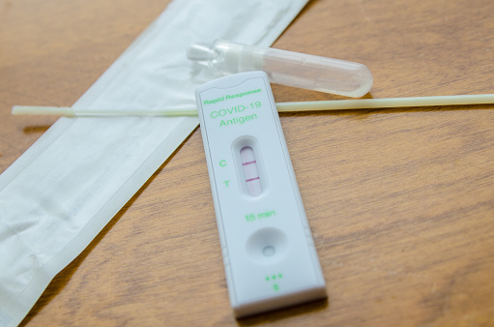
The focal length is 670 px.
Q: How wide does the hand have to open to take the plastic extraction tube?
A: 1.0 centimetres.
Q: will need to grip the white plastic test device, how wide is it
A: 2.1 centimetres.
Q: In this picture, how far from the camera is the white plastic test device?
A: 17.0 centimetres.
